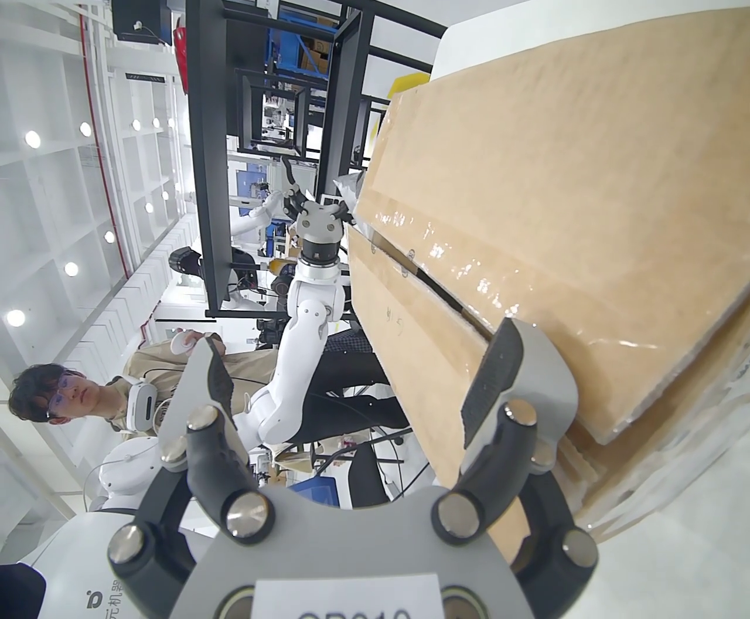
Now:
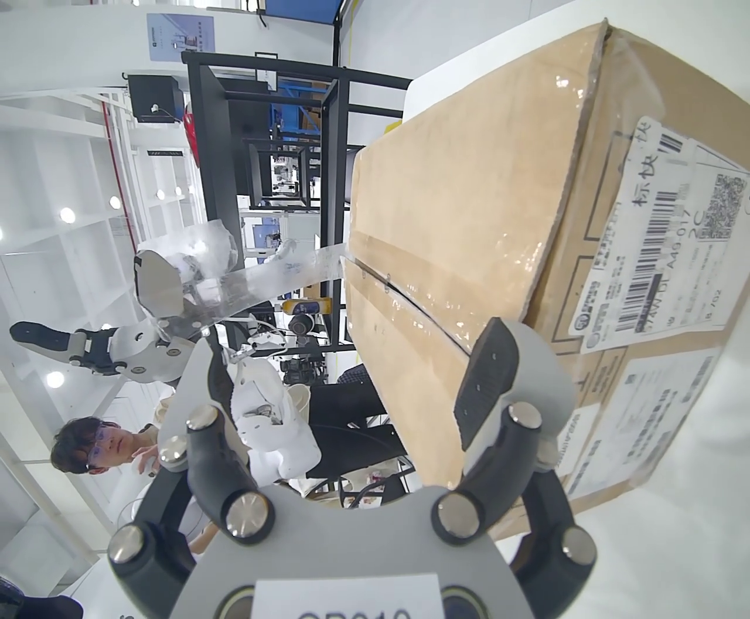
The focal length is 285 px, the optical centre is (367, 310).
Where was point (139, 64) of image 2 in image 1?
out of view
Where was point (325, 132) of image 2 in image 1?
[334, 74]
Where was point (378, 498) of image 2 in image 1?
[348, 462]
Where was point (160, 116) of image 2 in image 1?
[143, 35]
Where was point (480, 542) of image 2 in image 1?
on the gripper
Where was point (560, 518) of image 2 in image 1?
on the gripper
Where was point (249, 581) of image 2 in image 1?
on the gripper
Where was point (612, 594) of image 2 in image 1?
[608, 605]
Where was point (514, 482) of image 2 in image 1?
on the gripper
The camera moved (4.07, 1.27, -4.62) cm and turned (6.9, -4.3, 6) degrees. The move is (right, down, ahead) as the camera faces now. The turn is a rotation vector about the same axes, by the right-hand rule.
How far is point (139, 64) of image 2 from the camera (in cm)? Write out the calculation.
Match in image 1: out of view, so can't triangulate
Depth ~ 275.2 cm
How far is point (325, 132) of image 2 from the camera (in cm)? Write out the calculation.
Match in image 1: (334, 74)
Lens distortion: too large to triangulate
Depth ~ 94.6 cm
